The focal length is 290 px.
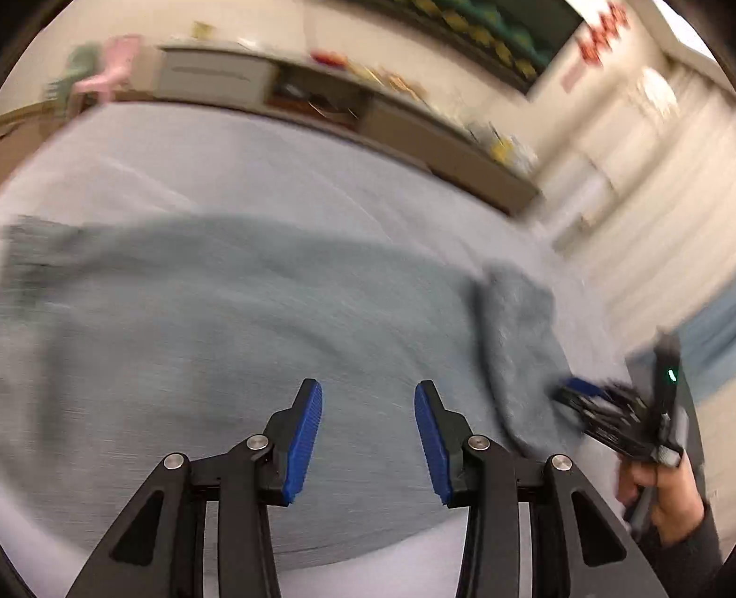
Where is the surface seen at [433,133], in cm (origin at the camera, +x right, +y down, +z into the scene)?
(34.1, -87.3, 132.0)

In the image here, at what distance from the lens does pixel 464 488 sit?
0.060 metres

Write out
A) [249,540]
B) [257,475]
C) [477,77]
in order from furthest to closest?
[477,77] → [257,475] → [249,540]

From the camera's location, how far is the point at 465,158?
1445 millimetres

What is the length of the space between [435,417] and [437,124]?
1.564 metres

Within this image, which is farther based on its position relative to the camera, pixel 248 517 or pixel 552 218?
pixel 552 218

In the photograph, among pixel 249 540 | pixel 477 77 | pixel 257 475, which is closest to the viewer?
pixel 249 540

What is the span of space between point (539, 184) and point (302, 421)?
7.152ft

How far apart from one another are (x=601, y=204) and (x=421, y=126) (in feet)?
4.614

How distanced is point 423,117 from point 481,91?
0.572m

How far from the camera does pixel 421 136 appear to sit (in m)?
1.338

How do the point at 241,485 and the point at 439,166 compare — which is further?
the point at 439,166

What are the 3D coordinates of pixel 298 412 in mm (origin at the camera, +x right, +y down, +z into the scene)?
(-23, 37, 88)

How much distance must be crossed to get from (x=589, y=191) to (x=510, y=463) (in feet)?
7.041

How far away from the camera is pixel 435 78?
1318 millimetres

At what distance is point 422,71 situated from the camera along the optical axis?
128.4cm

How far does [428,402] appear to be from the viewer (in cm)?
9.7

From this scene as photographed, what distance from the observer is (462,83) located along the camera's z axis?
1339mm

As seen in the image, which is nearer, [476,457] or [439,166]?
[476,457]

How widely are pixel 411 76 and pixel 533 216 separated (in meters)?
1.250

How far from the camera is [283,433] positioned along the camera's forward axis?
0.252 ft

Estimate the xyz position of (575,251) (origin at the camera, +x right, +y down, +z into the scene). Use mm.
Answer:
(1537, -375, 1741)

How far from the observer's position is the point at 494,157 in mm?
1434
